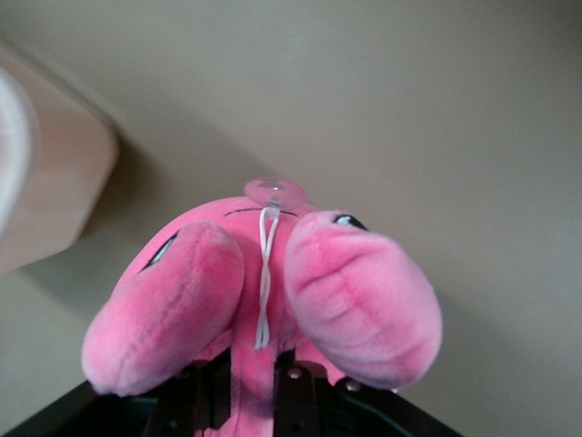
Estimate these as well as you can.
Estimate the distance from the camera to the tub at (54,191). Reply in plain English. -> Estimated at 33.4 cm.
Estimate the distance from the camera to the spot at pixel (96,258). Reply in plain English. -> I'd estimate 46.3 cm.
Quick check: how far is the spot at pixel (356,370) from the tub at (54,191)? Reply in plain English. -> My estimate is 34.7 cm.
